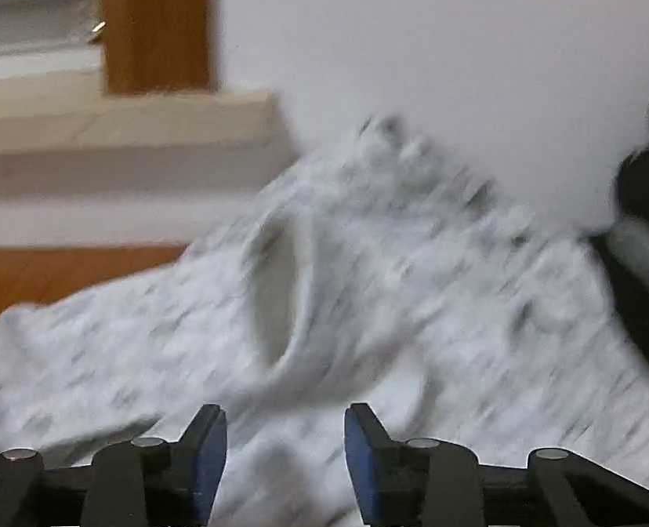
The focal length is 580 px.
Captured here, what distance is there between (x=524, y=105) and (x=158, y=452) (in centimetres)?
37.0

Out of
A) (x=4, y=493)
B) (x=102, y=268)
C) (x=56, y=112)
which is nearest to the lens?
(x=4, y=493)

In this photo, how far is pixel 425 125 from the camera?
0.391 metres

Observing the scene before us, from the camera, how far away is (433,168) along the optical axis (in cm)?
38.6

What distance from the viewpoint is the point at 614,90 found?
15.22 inches

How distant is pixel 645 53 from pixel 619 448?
288 mm

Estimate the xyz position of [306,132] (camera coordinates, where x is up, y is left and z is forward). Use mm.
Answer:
(86, 12, 386)

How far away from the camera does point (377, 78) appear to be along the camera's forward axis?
373mm

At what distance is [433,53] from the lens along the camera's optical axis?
0.368m

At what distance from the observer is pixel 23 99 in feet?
1.175

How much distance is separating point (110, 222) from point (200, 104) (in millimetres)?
122

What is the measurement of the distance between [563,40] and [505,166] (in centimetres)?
10.2

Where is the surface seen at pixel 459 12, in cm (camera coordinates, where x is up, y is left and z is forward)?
(16.4, -9.0, 35.6)

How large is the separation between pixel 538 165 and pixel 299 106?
0.584 ft

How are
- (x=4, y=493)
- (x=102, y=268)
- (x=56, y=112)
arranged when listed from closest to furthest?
(x=4, y=493), (x=56, y=112), (x=102, y=268)

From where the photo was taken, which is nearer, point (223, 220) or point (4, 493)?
point (4, 493)

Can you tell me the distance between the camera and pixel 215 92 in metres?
0.355

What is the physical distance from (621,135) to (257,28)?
277mm

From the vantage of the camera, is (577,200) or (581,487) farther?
(577,200)

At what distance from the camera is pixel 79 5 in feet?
1.325

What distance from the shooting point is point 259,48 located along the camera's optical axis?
0.357 metres

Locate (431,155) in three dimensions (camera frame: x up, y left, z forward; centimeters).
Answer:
(7.3, -7.3, 39.4)

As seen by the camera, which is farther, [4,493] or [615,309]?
[615,309]
